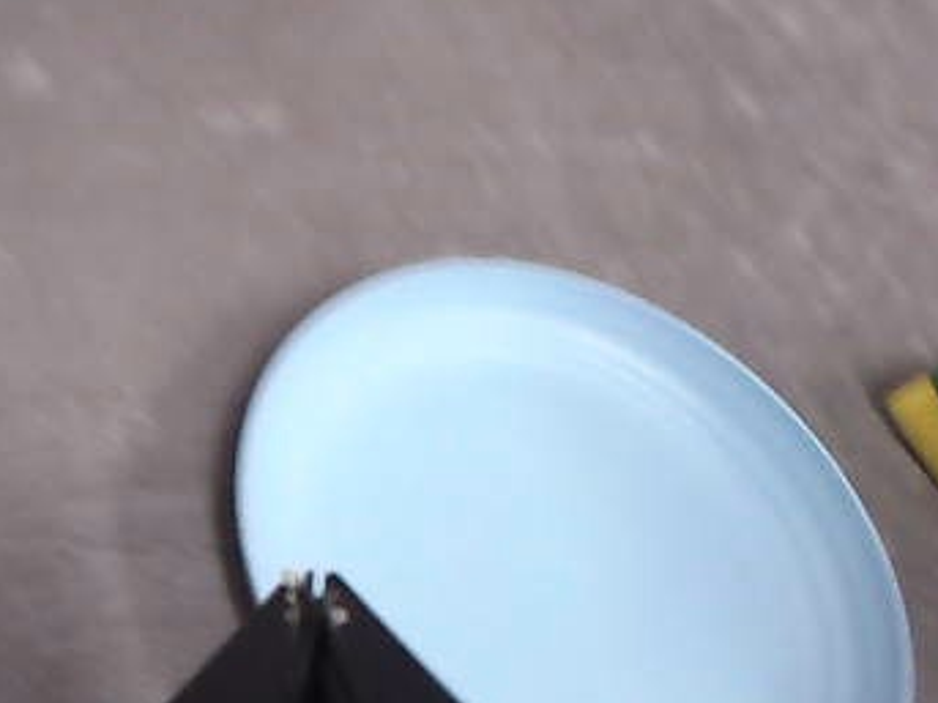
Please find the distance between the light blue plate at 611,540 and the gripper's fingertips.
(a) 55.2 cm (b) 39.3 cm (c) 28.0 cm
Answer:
(c)
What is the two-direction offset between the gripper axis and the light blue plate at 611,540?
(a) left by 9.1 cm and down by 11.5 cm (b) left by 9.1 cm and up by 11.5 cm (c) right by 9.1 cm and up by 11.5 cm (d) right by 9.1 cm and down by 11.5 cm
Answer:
(d)
